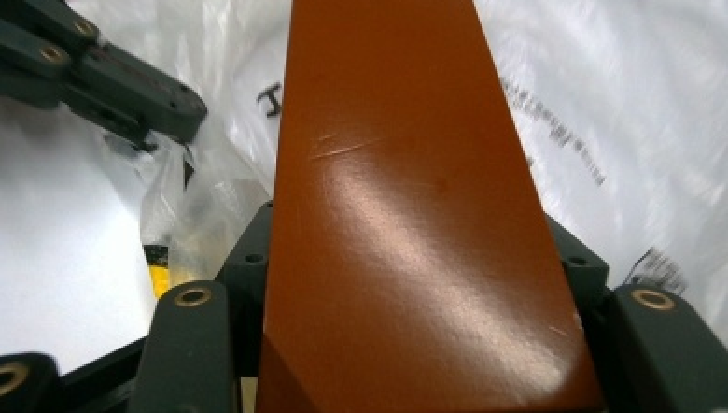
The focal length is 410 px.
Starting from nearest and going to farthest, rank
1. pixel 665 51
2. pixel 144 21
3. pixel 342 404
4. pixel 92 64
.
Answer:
pixel 342 404 < pixel 92 64 < pixel 665 51 < pixel 144 21

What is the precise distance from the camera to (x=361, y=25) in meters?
0.113

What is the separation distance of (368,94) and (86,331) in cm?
11.4

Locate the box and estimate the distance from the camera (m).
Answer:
[406, 219], 0.078 m

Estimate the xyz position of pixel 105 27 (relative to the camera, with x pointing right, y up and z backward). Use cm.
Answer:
(-13.0, 9.1, -20.3)

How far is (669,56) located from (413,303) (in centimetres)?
17.9

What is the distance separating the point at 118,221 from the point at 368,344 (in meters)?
0.119

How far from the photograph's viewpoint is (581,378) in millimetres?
63

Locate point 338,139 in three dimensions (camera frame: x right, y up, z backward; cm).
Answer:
(-0.6, 1.5, -9.0)

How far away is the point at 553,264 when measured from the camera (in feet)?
0.240

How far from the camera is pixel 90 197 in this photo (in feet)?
0.497

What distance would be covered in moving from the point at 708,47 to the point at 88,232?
25.9 cm

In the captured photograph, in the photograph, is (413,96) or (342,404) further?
(413,96)

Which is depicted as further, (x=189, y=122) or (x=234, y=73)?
(x=234, y=73)

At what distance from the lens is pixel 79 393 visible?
0.203 ft

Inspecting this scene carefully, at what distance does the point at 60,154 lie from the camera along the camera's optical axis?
164 millimetres

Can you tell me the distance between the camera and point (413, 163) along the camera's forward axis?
8.6 cm

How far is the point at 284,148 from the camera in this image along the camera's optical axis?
0.089 meters
